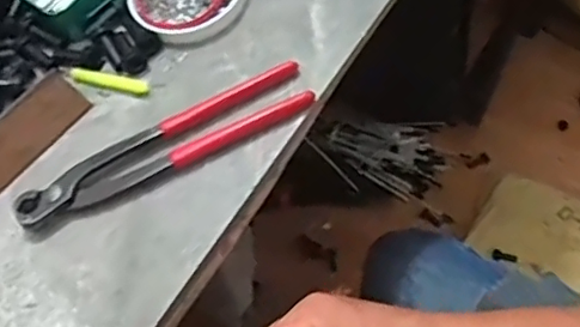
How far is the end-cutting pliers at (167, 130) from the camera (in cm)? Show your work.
Opposite edges: (22, 227), (308, 90)
Physical size across the view ≈ 20.6 cm
Apparent size = √((308 - 22)² + (227 - 90)²) = 317 px
Focal length ≈ 670 px
Distance = focal length × physical size / apparent size = 670 × 20.6 / 317 = 43.5 cm
